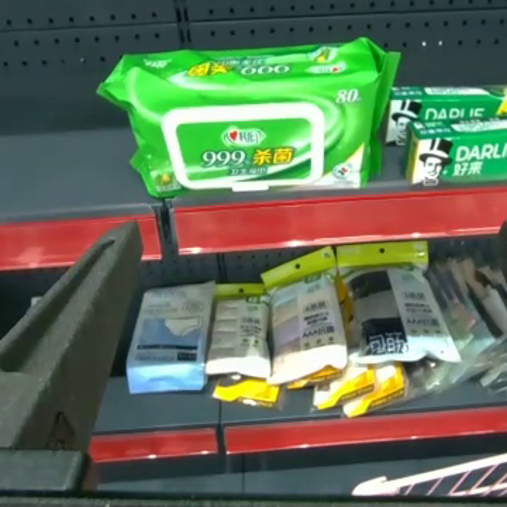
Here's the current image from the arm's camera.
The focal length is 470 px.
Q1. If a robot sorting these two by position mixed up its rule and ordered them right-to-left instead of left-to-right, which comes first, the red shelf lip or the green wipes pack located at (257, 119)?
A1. the red shelf lip

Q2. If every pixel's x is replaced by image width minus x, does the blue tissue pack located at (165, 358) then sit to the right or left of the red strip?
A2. left

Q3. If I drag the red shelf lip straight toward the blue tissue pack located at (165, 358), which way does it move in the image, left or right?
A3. left

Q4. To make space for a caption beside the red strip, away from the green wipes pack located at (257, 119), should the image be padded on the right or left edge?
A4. left

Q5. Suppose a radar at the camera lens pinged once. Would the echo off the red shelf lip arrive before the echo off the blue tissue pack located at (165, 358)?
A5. yes

